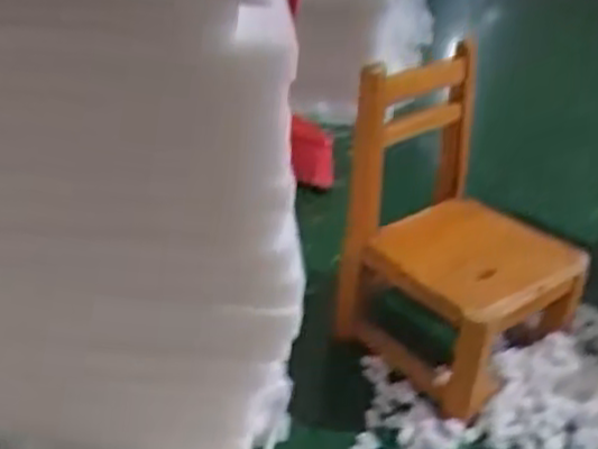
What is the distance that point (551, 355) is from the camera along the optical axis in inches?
45.69

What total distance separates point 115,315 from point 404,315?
0.63 m

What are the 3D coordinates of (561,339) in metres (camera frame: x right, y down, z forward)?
(0.362, 0.158, 1.161)

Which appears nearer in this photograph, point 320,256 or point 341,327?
point 341,327

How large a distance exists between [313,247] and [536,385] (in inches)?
18.90

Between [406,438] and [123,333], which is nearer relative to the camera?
[123,333]

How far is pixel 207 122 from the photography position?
67.7 cm

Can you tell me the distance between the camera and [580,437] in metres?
1.11

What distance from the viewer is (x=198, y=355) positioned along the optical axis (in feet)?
2.53

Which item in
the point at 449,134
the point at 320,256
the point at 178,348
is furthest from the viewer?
the point at 320,256

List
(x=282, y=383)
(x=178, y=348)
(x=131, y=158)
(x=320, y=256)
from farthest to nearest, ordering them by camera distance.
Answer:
1. (x=320, y=256)
2. (x=282, y=383)
3. (x=178, y=348)
4. (x=131, y=158)

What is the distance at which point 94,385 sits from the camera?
2.621ft

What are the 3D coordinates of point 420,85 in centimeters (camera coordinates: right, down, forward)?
(16.9, -19.3, 117.3)

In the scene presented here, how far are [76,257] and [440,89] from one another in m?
0.65

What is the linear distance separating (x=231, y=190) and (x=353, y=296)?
0.57 m

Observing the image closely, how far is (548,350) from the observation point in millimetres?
1168

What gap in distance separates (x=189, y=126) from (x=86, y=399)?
0.30 meters

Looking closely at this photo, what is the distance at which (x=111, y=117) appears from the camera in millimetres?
661

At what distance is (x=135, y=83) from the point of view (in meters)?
0.62

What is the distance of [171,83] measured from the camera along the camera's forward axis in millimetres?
609

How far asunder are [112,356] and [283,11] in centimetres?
35.1

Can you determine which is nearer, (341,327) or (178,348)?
(178,348)

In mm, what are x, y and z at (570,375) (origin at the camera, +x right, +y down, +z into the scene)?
(370, 205, 1147)
